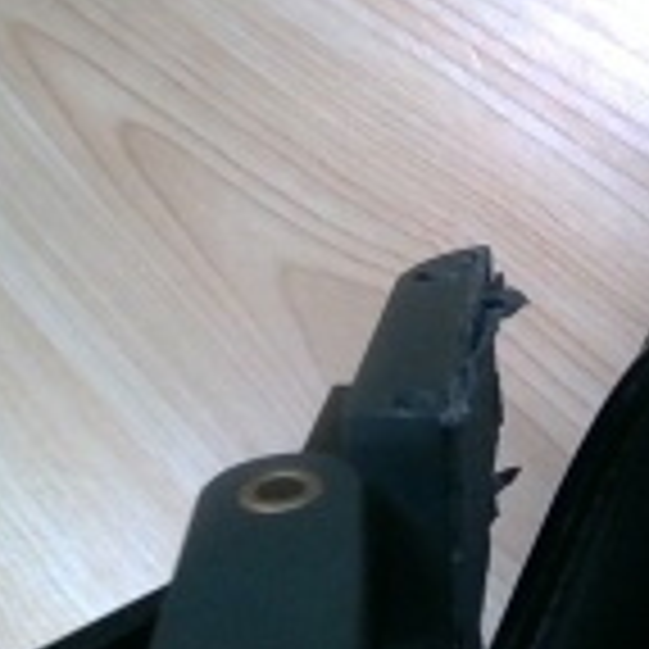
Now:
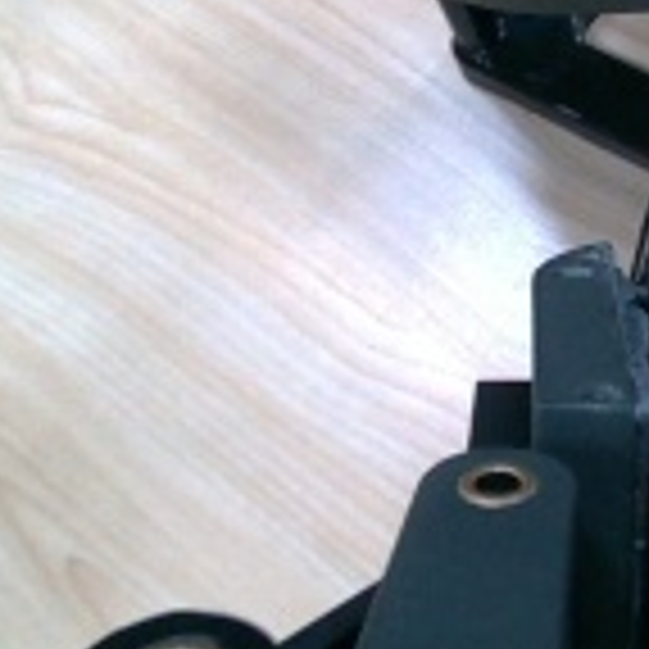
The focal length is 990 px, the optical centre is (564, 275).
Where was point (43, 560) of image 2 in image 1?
[87, 127]
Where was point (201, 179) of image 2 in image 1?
out of view
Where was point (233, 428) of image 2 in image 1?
out of view
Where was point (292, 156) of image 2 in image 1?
out of view
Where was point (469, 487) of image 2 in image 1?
on the gripper
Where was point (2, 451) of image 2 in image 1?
out of view
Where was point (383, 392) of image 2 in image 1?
out of view
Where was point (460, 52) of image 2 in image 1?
out of view
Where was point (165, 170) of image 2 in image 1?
out of view
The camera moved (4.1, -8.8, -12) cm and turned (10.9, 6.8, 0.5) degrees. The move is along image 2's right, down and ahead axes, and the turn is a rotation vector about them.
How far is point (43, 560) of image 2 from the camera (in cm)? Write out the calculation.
Same point in image 1: (87, 127)
Lens distortion: small
With the camera's turn undone = (87, 127) rotated by (-10.9, -6.8, -0.5) degrees = (-62, 318)
Disparity in y = 318 - 560 = -242 px
Pixels from centre = 318 - 275 = 43 px
Depth = (focal length · move down - pixels from centre · move ahead) / disparity = (990 · (-8.8) - 43 · (-12)) / (-242) = (-8712 - (-516)) / (-242) = -8196 / (-242) = 33.9 cm
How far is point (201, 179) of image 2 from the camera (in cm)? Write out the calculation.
Same point in image 1: out of view, so can't triangulate
Depth by eye ≈ 38.6 cm
